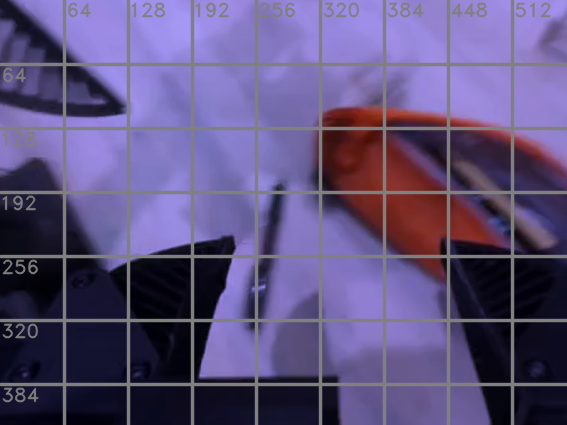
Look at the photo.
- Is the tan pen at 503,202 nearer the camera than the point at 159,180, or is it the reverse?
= tan pen at 503,202
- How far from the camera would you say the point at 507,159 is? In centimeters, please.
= 31.7
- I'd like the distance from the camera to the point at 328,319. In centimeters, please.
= 38.4
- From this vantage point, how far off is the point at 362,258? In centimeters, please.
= 39.0
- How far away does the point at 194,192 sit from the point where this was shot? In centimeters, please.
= 43.9
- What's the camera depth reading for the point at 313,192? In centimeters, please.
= 41.3
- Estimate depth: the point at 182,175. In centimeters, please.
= 44.6
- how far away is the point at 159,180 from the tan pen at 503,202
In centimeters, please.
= 30.7
